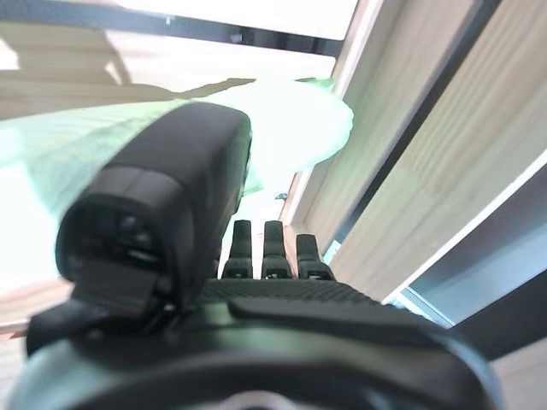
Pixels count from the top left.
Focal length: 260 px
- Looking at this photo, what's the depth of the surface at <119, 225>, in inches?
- Somewhere near 1.9 in.
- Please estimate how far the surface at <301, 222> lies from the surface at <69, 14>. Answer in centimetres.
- Approximately 24.5 cm.
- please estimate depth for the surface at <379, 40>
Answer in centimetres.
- Around 17.5 cm.
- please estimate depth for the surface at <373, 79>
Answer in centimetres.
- Its depth is about 19.0 cm.
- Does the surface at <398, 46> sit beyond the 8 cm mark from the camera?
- yes
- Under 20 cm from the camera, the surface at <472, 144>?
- yes
